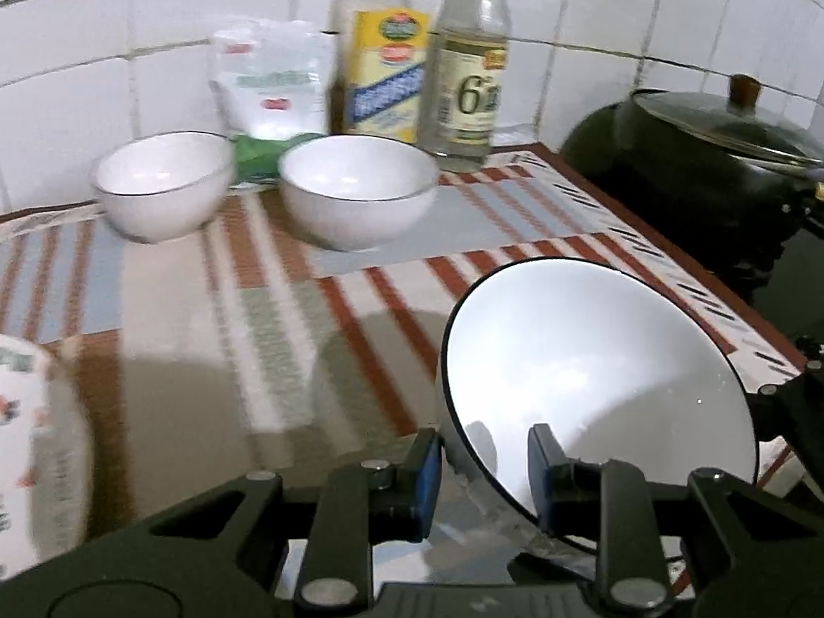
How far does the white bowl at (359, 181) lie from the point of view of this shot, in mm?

Seen from the camera, the white bowl at (359, 181) lies at a depth of 408 mm.

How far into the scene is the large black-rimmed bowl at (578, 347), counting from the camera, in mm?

In this image, the depth of the large black-rimmed bowl at (578, 347) is roughly 208 mm.

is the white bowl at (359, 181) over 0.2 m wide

nope

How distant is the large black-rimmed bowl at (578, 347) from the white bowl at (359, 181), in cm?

Straight-line distance, the white bowl at (359, 181) to the large black-rimmed bowl at (578, 347): 27.1 cm.

